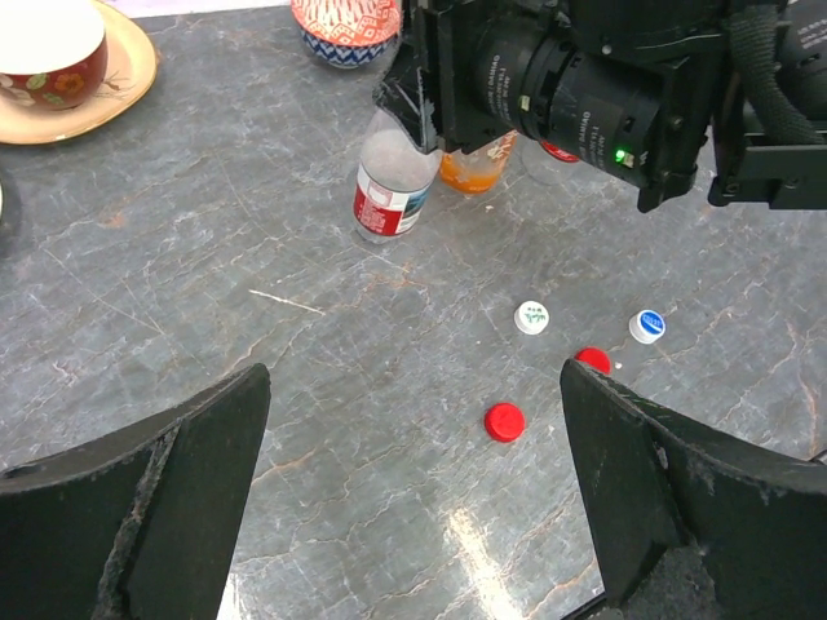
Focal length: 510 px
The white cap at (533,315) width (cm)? Just about 2.9 centimetres.
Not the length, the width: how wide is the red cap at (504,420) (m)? It measures about 0.031 metres.
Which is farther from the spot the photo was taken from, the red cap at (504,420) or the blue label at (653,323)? The blue label is deeper.
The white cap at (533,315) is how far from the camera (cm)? Depth: 46.7 centimetres.
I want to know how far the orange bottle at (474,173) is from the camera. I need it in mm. Estimated at 493 millimetres.
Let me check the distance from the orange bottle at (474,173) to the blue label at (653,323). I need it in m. Roughly 0.225 metres.
